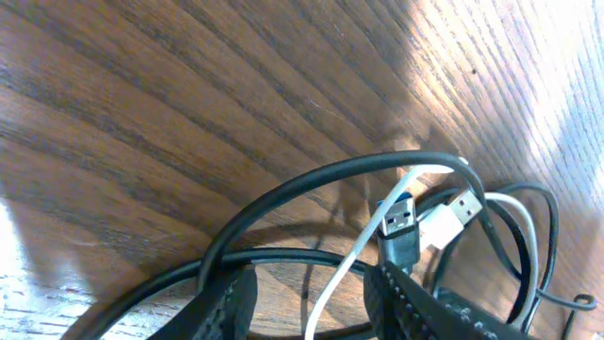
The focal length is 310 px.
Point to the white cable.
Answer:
[342,272]

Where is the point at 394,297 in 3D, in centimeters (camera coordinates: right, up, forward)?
(2.1, -3.0, 7.2)

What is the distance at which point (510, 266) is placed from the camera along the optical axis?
7.70 inches

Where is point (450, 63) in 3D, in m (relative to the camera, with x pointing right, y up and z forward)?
(0.056, 0.041, 0.117)

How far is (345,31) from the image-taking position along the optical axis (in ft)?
0.297

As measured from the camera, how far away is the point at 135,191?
2.95 inches

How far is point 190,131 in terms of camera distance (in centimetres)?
7.7

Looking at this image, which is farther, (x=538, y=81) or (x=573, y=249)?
(x=573, y=249)

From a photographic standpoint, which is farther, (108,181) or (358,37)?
(358,37)

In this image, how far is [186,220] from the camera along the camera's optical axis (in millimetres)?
83

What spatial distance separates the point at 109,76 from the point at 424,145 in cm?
10.8

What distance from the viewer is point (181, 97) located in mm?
74

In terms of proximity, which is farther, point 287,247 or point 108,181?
point 287,247

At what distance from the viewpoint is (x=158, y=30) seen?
0.067 meters

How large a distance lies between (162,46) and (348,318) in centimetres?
12.3

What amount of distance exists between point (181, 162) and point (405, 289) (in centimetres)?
6.3

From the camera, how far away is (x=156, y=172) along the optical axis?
0.076 m

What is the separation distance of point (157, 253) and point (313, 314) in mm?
62
